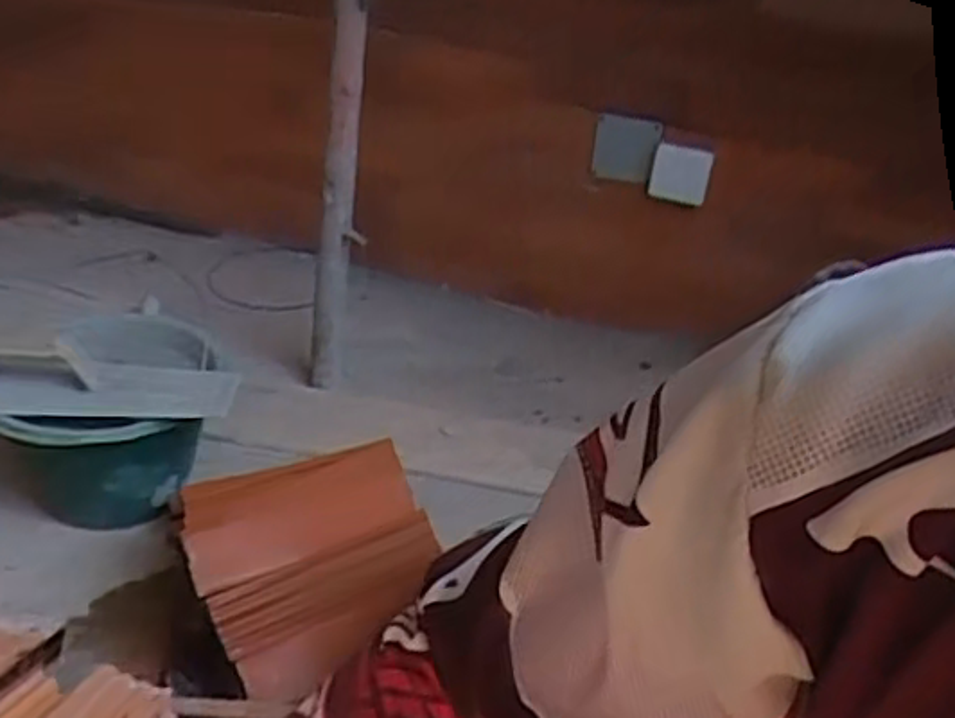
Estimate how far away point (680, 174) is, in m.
1.552
